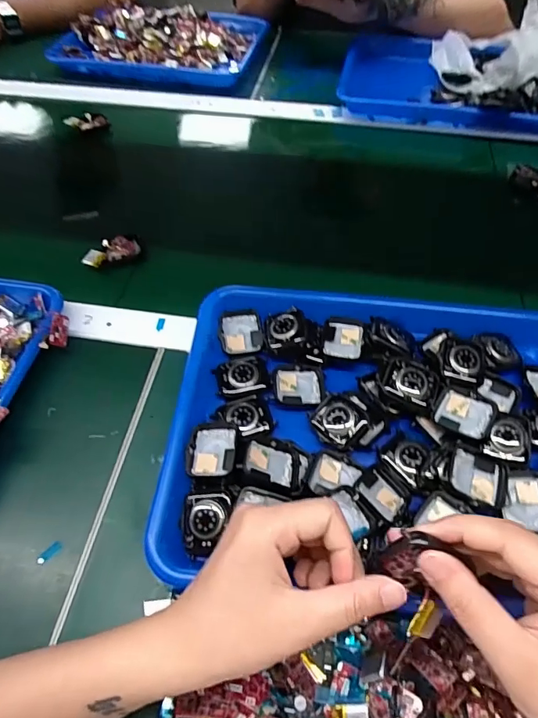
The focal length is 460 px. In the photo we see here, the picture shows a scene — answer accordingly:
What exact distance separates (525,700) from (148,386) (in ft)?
1.057

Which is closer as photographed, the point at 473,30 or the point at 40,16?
the point at 473,30

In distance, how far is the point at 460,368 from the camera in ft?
1.182

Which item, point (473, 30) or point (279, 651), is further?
point (473, 30)

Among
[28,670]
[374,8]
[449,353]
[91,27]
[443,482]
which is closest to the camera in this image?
[28,670]

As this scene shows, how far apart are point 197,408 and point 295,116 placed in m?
0.524

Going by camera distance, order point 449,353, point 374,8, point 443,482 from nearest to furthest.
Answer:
point 443,482, point 449,353, point 374,8

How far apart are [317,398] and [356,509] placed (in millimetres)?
96

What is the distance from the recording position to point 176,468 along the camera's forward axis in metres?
0.324

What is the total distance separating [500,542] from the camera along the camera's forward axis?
21.4 cm

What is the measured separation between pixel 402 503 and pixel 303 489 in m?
0.070

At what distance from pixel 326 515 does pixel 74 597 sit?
0.199m

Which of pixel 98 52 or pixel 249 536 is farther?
pixel 98 52

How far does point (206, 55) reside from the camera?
2.529 feet

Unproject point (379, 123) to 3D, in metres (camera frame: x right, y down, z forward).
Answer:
(0.163, -0.348, 0.677)

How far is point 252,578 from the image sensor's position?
22.3cm

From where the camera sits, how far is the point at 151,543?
294mm

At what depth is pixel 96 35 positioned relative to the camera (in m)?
0.812

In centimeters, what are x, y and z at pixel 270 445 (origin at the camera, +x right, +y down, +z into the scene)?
(0.1, 6.4, 33.8)

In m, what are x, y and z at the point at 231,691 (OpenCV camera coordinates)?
(-0.021, 0.187, 0.258)

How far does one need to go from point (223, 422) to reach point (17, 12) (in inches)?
36.43

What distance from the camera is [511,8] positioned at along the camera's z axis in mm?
762

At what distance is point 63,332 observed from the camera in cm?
41.2
